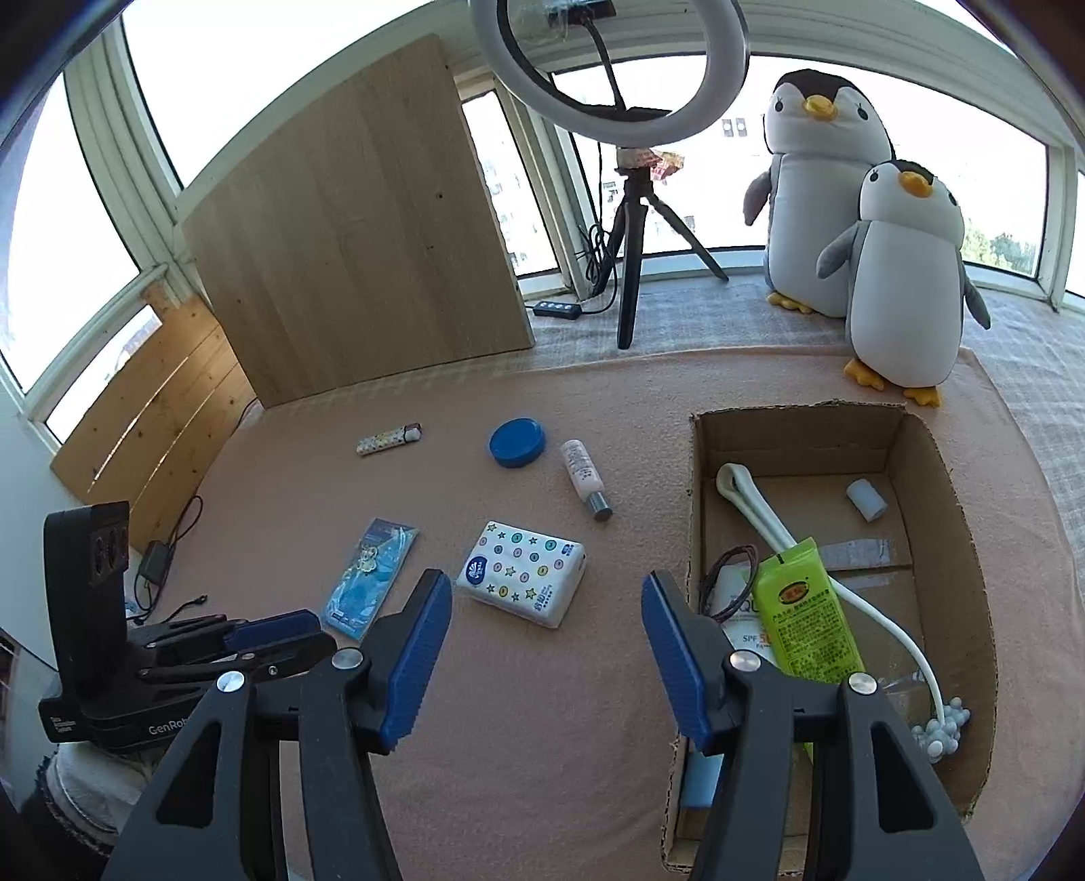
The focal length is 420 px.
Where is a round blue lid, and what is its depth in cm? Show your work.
Position in the image: (517, 442)
Edge pixels: (493, 455), (542, 430)
Apparent size = sqrt((542 - 493)^2 + (455 - 430)^2) = 55 px
True size ≈ 4.9 cm
Depth = focal length * true size / apparent size = 420 * 4.9 / 55 = 37.4 cm
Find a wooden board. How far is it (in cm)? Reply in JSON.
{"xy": [348, 249], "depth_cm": 43.6}
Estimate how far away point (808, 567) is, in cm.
18.7
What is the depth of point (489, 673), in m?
0.251
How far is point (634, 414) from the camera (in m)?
0.363
